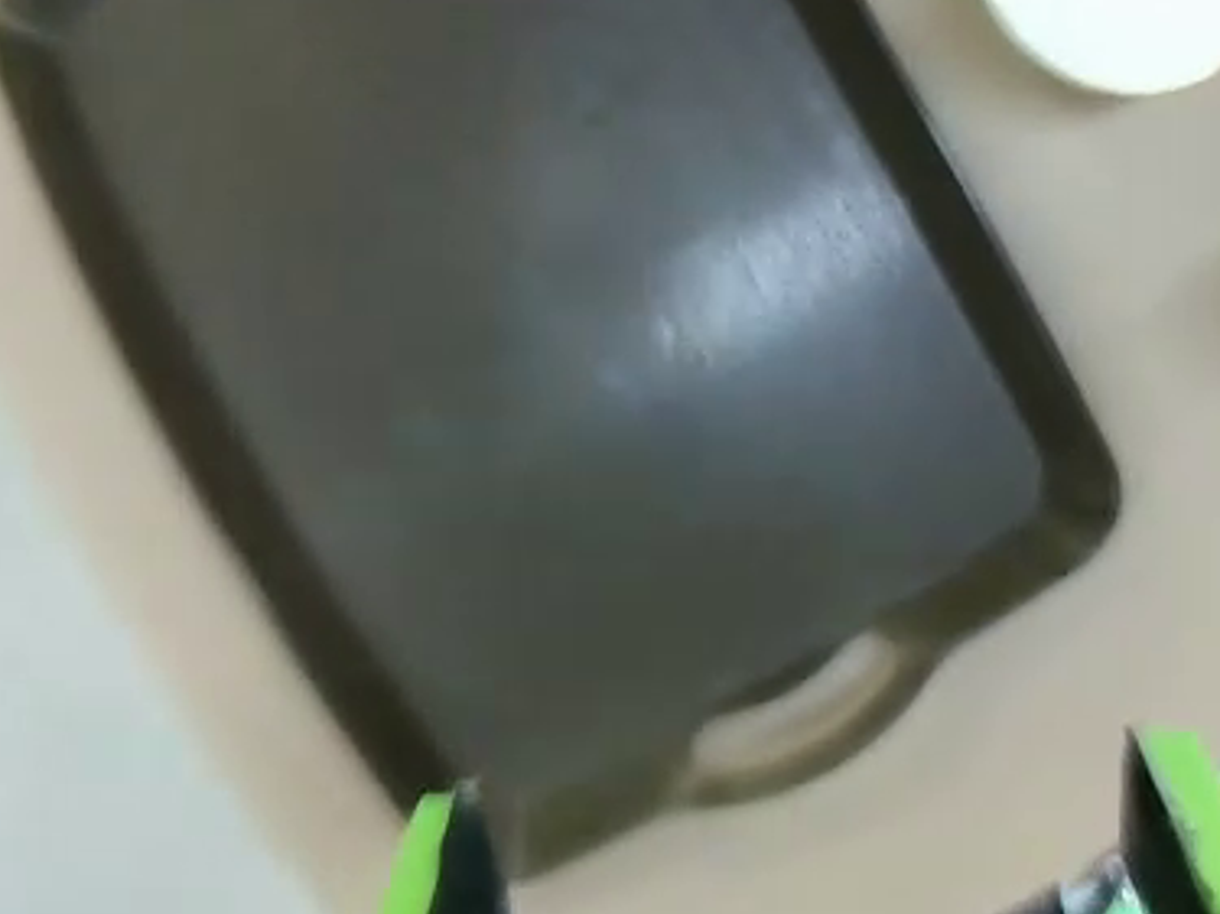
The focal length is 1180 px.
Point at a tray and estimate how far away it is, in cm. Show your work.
Location: (593, 356)
Endpoints: (182, 461), (893, 65)
Size in the image = sqrt((893 - 182)^2 + (461 - 65)^2) = 814 px
True size: about 29.0 cm
Distance from the camera = focal length * true size / size in the image = 1180 * 29.0 / 814 = 42.0 cm
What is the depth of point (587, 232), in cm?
40.3
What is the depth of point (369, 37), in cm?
39.0
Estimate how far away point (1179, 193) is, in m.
0.435
